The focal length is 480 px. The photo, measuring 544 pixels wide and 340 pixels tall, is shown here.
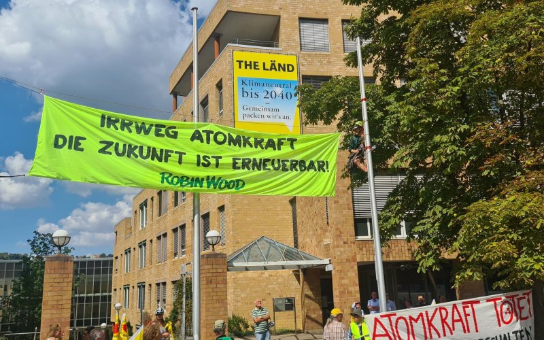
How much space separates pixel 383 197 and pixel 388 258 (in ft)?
9.06

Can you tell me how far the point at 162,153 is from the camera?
28.7 ft

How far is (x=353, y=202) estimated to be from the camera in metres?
19.5

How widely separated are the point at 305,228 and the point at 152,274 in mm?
21885

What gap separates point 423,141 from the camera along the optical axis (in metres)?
10.8

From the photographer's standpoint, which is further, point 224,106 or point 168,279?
point 168,279

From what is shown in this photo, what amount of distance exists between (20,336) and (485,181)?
41.2 m

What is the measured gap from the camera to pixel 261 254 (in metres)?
19.1

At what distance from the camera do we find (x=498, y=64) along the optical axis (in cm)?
955

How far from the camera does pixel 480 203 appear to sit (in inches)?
362

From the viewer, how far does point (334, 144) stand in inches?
413

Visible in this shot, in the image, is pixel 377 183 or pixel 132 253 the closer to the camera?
pixel 377 183

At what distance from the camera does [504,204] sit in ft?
28.5

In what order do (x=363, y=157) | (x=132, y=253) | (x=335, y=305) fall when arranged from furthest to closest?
(x=132, y=253), (x=335, y=305), (x=363, y=157)

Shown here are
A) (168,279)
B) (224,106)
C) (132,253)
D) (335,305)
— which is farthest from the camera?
(132,253)

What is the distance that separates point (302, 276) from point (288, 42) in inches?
513

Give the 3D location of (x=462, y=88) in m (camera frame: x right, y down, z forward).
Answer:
(4.00, -1.72, 10.13)

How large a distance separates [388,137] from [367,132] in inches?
60.3

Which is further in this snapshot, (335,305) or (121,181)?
(335,305)

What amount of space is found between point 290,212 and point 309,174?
1497cm

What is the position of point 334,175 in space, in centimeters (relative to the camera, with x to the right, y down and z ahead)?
(134, 12, 1028)

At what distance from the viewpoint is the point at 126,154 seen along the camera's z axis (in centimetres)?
852

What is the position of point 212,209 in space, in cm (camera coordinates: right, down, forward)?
(-331, 218, 2694)
